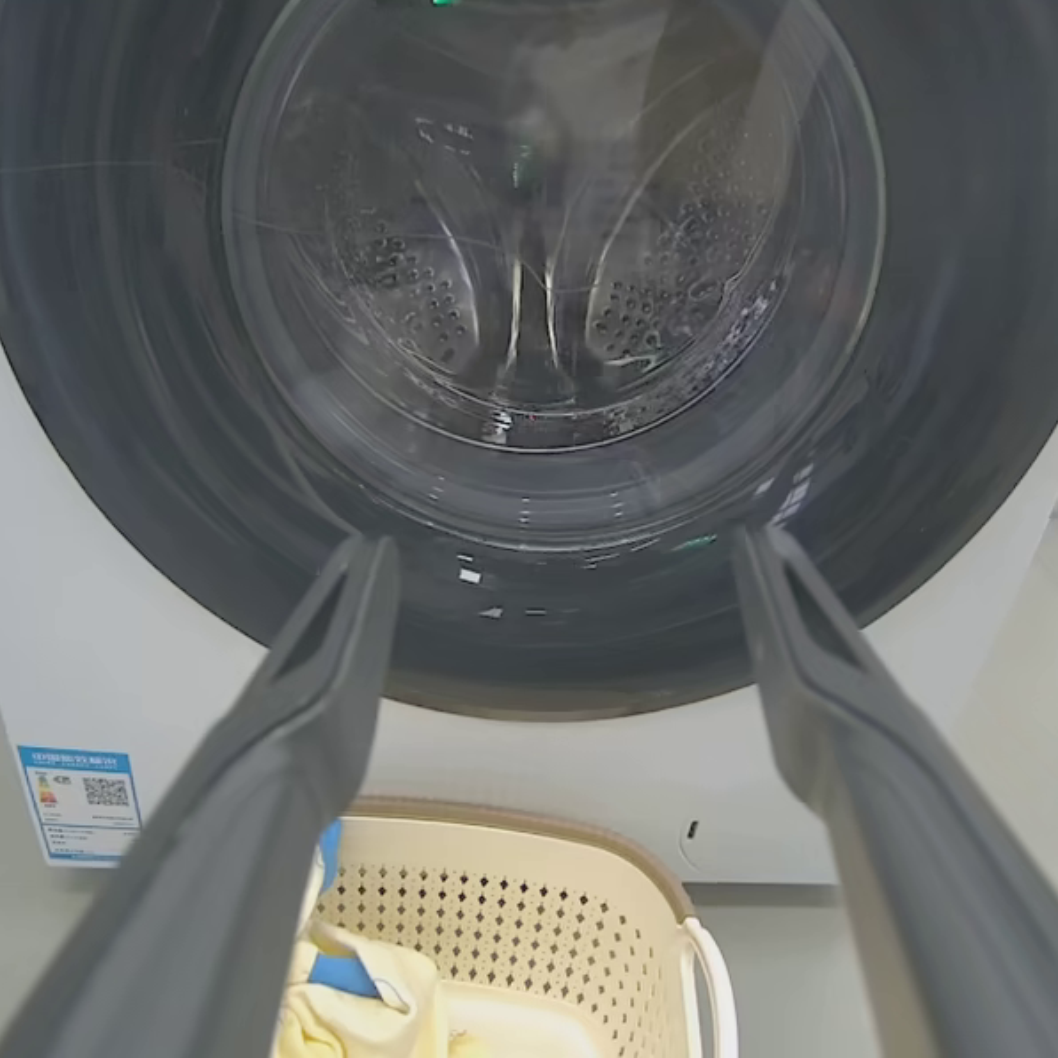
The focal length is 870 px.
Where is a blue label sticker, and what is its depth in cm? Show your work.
Location: (77, 780)
Edge pixels: (36, 809), (135, 793)
Apparent span = sqrt((135 - 36)^2 + (809 - 793)^2) = 100 px
True span: about 6.6 cm
Depth = focal length * true span / apparent span = 870 * 6.6 / 100 = 57.4 cm
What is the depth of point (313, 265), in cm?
42.8
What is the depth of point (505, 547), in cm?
45.7
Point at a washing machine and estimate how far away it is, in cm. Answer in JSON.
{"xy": [535, 158], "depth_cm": 42.3}
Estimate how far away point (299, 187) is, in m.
0.407
